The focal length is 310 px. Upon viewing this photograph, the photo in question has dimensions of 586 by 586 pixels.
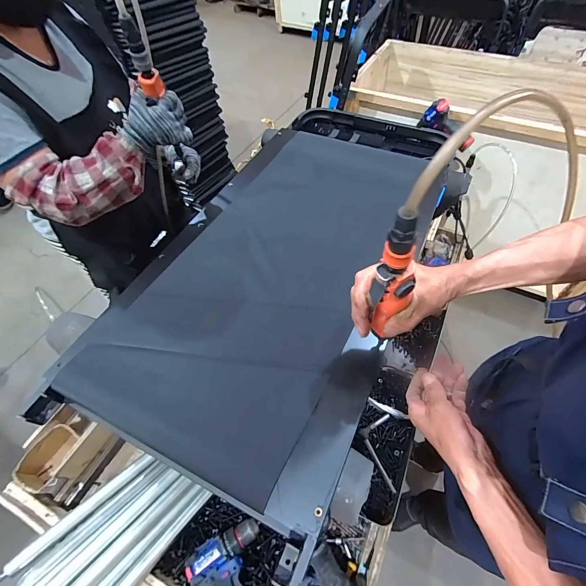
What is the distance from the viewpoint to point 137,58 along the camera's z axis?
511 millimetres

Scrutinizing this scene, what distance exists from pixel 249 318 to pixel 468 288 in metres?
0.352

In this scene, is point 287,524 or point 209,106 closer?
point 287,524

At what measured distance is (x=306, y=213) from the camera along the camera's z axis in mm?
695

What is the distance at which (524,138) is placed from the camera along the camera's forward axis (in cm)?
103.5

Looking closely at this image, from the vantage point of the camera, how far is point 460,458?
347mm

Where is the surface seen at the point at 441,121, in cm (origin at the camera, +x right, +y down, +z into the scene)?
(53.4, -61.2, 107.1)

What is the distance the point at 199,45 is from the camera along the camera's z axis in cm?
138.9

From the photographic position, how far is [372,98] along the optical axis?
1189mm

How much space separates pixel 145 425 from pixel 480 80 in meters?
1.928

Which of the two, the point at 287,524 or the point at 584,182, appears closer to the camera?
the point at 287,524

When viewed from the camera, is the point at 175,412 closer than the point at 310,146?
Yes

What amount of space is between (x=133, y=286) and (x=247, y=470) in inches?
15.25

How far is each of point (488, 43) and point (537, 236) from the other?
1587 mm

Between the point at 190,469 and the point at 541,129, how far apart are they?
1.397m

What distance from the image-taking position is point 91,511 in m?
0.655

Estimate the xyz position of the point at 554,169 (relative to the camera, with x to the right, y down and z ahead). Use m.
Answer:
(0.985, -0.464, 1.094)

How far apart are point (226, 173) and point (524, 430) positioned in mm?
1920

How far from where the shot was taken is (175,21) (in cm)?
128.1

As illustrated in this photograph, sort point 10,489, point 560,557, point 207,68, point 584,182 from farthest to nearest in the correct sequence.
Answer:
point 207,68 → point 584,182 → point 10,489 → point 560,557

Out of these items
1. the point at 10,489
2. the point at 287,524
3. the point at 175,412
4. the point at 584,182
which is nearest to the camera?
the point at 287,524

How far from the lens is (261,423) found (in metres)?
0.490

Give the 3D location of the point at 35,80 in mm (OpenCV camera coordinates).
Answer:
(-452, -375, 577)
